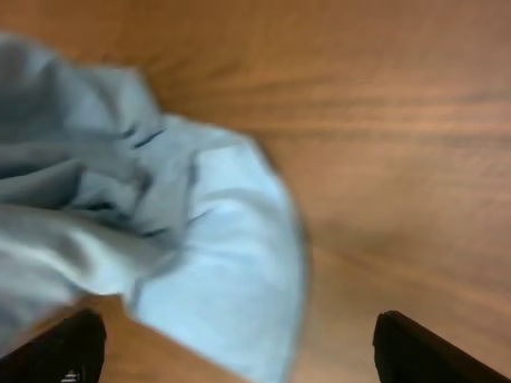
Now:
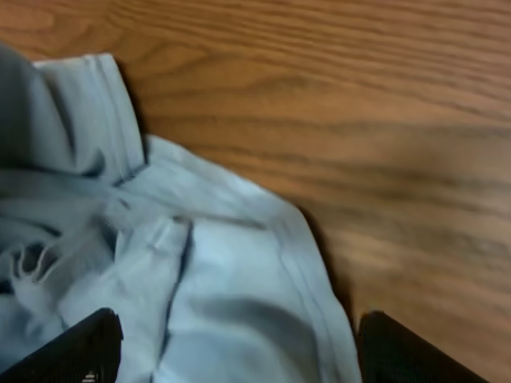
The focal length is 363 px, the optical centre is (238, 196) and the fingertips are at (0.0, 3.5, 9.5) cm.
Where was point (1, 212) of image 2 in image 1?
[85, 166]
